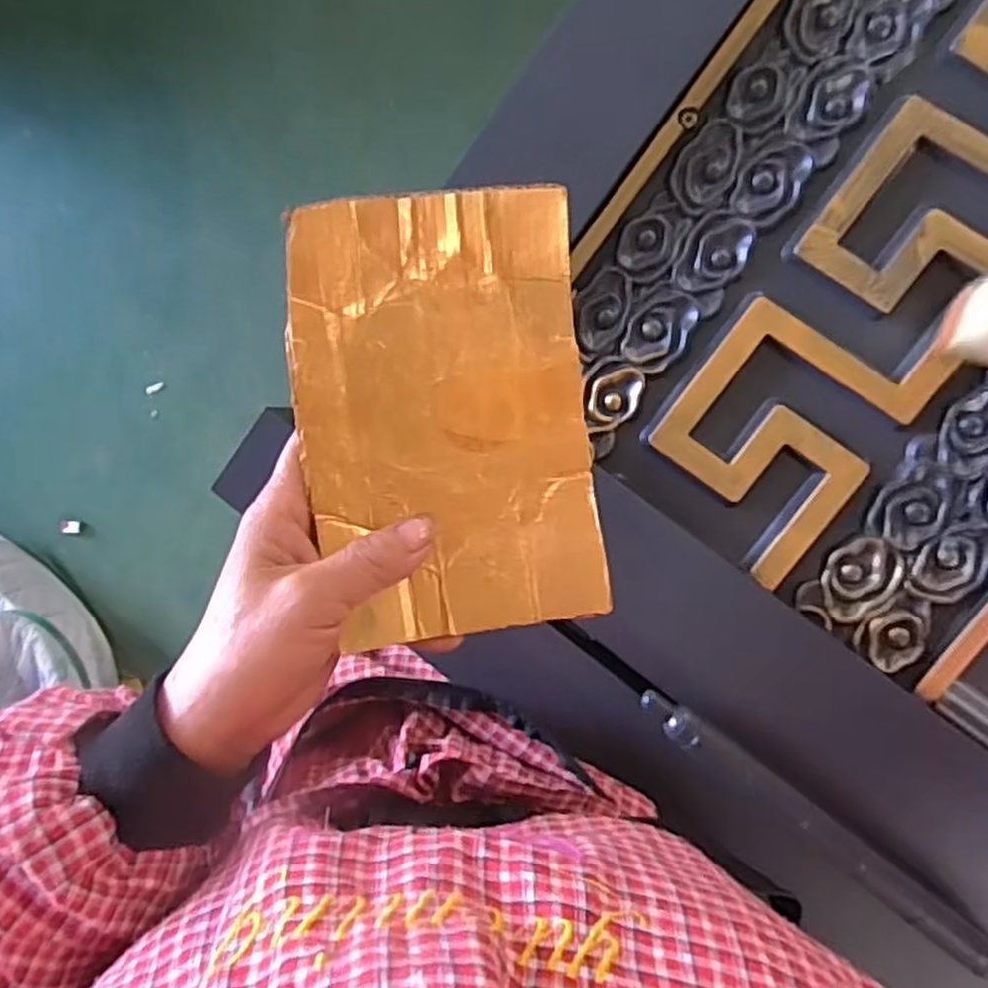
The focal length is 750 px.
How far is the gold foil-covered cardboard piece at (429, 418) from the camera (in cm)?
29.1
